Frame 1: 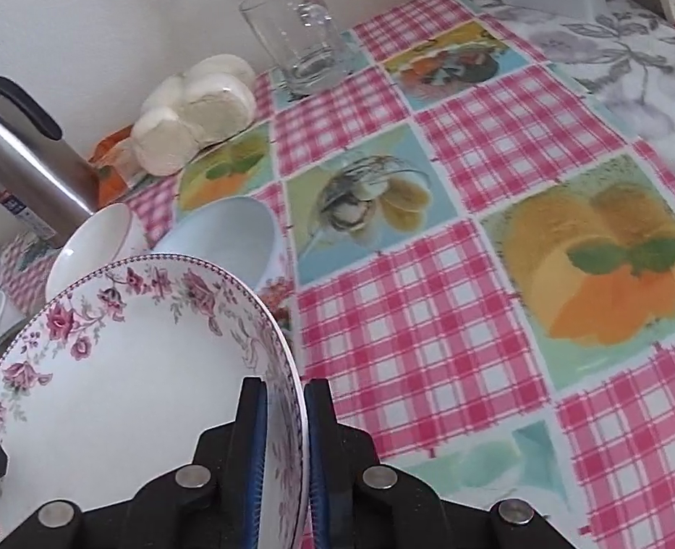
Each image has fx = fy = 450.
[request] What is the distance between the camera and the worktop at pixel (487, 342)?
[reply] About 21.7cm.
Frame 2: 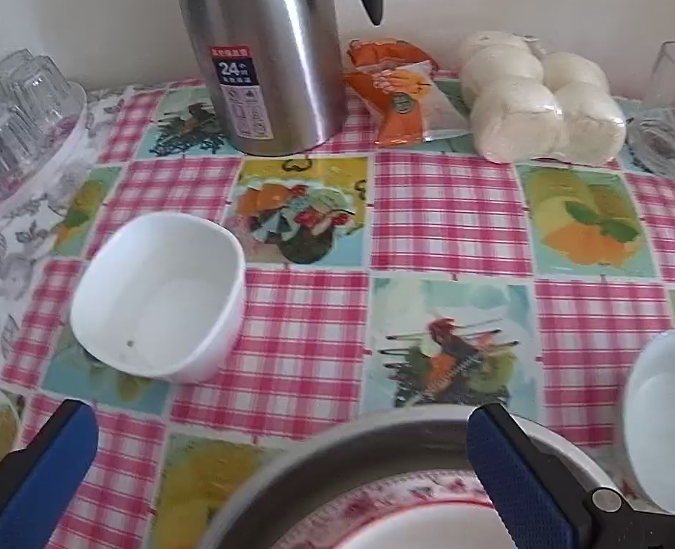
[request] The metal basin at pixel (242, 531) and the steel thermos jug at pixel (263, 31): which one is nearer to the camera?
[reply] The metal basin.
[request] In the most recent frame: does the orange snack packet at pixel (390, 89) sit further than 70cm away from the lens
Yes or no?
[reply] No.
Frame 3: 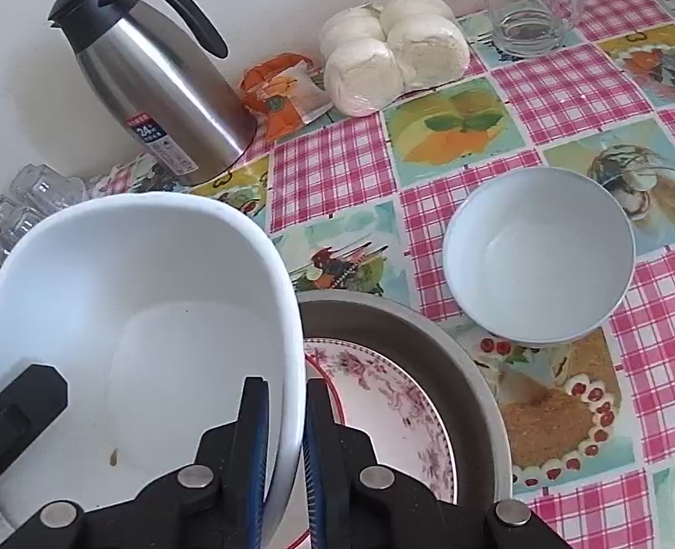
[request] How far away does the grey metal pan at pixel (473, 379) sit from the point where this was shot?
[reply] About 20.5cm.
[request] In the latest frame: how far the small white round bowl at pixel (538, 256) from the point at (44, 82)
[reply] About 69.0cm.
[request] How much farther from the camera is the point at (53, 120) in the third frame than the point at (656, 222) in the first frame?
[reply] 38.1cm.
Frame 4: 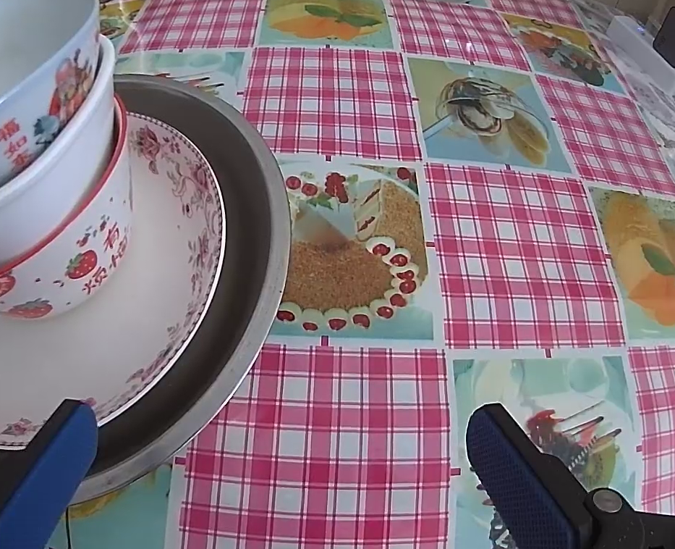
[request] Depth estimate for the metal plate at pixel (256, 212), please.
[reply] About 18.2cm.
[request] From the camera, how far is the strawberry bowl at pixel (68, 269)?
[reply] About 14.1cm.
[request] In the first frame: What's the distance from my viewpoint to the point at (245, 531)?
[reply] About 6.7cm.
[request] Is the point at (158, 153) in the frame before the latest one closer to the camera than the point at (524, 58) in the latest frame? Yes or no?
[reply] No.
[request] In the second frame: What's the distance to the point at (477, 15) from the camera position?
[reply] About 41.5cm.
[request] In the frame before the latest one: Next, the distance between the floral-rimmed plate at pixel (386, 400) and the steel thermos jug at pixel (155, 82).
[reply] About 37.8cm.
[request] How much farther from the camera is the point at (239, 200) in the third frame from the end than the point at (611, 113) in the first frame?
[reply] 10.8cm.
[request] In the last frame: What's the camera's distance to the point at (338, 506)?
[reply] About 18.1cm.
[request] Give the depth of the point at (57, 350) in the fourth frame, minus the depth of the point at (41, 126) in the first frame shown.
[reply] -25.1cm.
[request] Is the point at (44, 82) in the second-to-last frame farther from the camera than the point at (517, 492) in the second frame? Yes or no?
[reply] Yes.
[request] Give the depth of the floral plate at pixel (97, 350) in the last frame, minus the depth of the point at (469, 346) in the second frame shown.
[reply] -11.6cm.
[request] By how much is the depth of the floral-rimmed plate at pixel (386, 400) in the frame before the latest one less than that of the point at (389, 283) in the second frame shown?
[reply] 7.6cm.
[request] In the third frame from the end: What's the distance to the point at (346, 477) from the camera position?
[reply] About 19.6cm.
